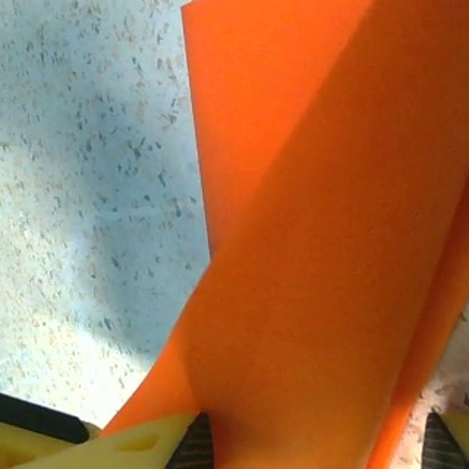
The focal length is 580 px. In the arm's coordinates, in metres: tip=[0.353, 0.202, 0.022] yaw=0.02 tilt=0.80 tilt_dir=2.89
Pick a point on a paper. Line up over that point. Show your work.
Paper: at (352, 208)
Spot straight below the gripper: (328, 435)
Gap right in the image ≈ 0.005 m
Gap up in the image ≈ 0.039 m
Image right, in the arm's axes = (cos(yaw), sin(yaw)) = (cos(0.02), sin(0.02)) = (1.000, 0.020)
Image up, in the arm's axes = (-sin(yaw), cos(yaw)) = (-0.020, 1.000)
Move = gap right × image right + gap up × image up = 0.005 × (1.000, 0.020) + 0.039 × (-0.020, 1.000) = (0.004, 0.039) m
Target = tip + move = (0.353, 0.202) + (0.004, 0.039) = (0.357, 0.241) m
Distance to move = √(0.004² + 0.039²) = 0.039 m
Lined up to begin with (within 0.02 m)? 0.039 ≥ 0.02, so no
